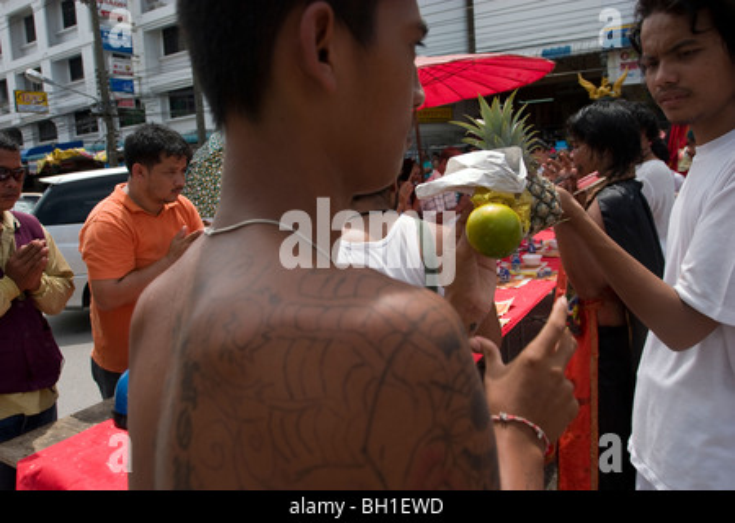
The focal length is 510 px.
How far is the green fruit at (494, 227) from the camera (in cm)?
170.9
